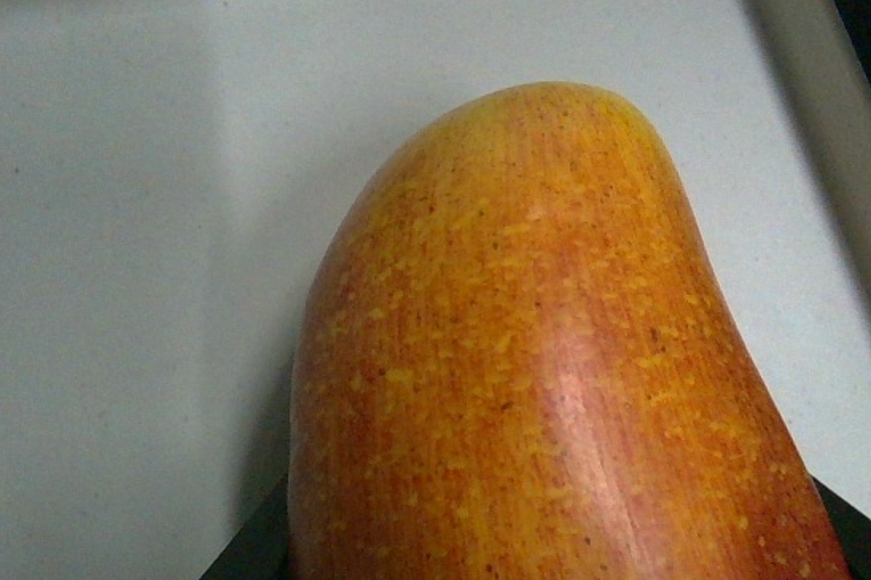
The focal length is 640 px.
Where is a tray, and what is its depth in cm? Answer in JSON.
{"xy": [112, 155], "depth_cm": 12.0}
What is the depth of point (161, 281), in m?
0.12
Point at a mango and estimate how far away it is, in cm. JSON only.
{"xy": [542, 395], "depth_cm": 5.8}
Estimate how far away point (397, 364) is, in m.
0.06
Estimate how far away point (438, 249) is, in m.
0.07
